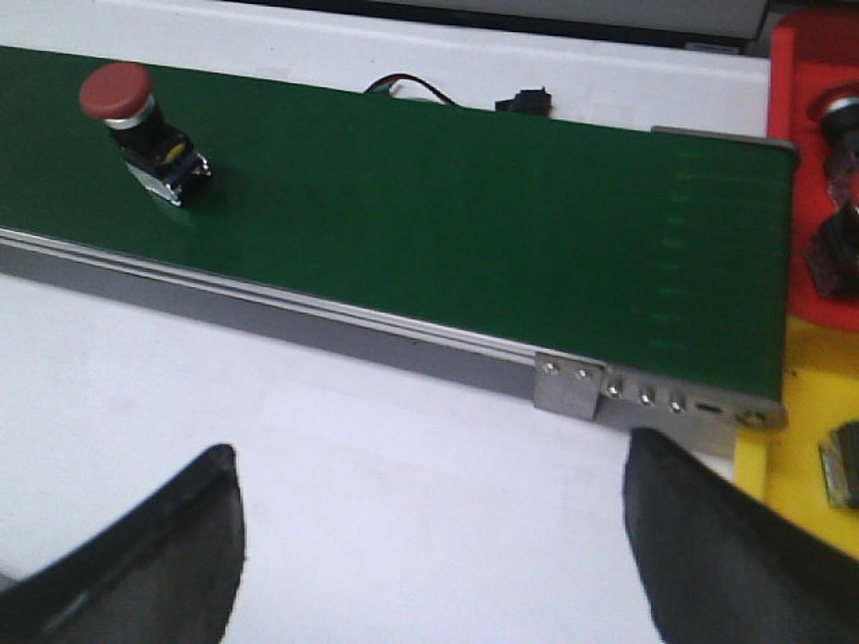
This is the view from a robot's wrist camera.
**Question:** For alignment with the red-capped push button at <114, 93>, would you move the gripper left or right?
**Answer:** left

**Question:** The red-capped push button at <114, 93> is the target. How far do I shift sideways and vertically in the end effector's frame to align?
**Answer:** left: 165 millimetres, then up: 53 millimetres

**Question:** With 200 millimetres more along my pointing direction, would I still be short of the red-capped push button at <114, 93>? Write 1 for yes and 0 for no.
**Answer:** 1

